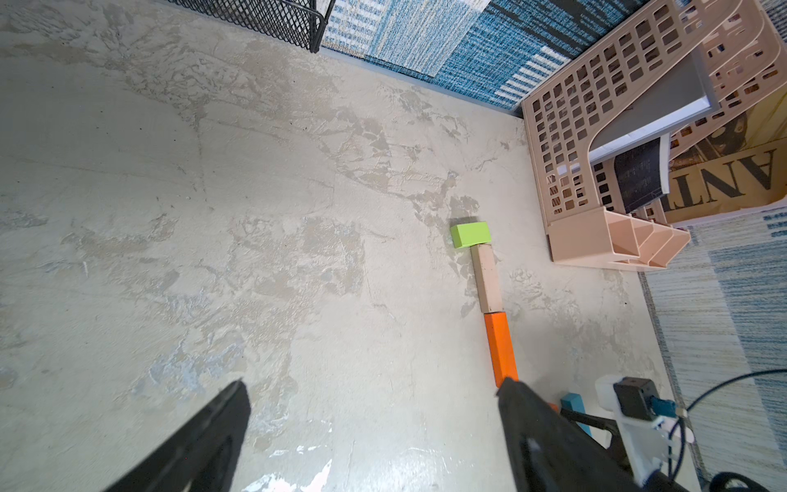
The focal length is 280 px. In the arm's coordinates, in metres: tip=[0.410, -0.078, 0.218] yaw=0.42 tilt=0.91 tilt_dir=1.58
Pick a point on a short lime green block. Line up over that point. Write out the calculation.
Short lime green block: pixel (468, 234)
Where the gripper would land: (290, 362)
Error right in the image ≈ 0.221 m
Error up in the image ≈ 0.149 m
Image right, in the arm's axes = (cos(yaw), sin(yaw)) = (cos(0.42), sin(0.42)) = (0.913, 0.408)
Image up, in the arm's axes = (-sin(yaw), cos(yaw)) = (-0.408, 0.913)
Move = error right × image right + error up × image up = 0.221 × (0.913, 0.408) + 0.149 × (-0.408, 0.913) = (0.141, 0.226) m
Goal = tip + move = (0.410, -0.078) + (0.141, 0.226) = (0.551, 0.148) m
Length of the move = √(0.141² + 0.226²) = 0.266 m
Already lined up (within 0.02 m)? 0.266 ≥ 0.02, so no
